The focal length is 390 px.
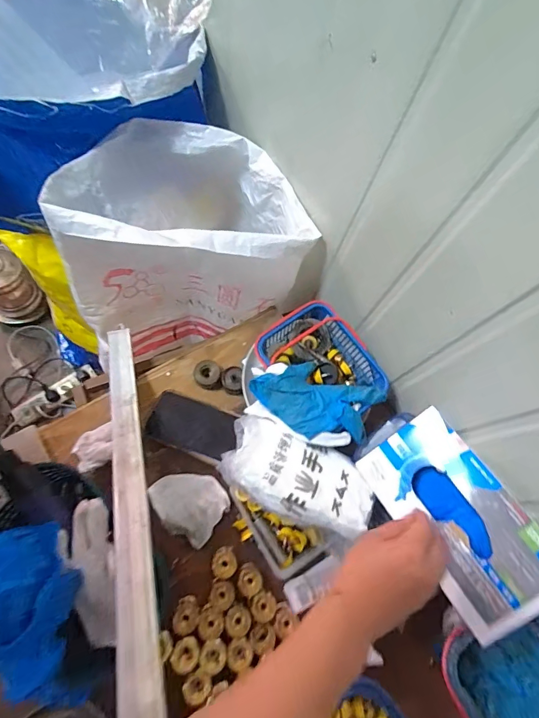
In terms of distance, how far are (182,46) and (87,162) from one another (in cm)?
24.0

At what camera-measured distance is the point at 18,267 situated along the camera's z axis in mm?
1031

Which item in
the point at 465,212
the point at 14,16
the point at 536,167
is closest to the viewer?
the point at 536,167

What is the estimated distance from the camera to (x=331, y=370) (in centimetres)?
58.5

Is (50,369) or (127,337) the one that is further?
(50,369)

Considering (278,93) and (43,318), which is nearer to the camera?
(278,93)

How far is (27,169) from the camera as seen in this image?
501 millimetres

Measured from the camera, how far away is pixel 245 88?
0.656m

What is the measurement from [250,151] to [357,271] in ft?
0.871

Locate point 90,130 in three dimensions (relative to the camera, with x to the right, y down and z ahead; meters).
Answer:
(-0.257, -0.332, 0.551)

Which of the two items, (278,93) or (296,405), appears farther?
(278,93)

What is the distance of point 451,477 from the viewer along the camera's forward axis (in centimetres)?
47.4

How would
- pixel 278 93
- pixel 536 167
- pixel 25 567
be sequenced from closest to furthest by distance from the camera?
pixel 536 167 < pixel 25 567 < pixel 278 93

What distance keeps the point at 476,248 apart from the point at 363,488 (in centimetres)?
31.3

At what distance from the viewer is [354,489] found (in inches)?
19.72

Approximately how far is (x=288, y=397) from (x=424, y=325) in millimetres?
193

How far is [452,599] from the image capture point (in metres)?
0.461

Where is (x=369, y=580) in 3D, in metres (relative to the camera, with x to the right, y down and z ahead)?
(0.083, 0.182, 0.337)

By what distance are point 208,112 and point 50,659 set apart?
2.849 ft

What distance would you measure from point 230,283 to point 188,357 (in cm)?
14.1

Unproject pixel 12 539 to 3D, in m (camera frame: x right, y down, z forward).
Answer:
(-0.267, 0.187, 0.427)

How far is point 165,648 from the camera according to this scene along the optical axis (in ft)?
1.622

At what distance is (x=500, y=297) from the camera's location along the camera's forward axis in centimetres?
36.7
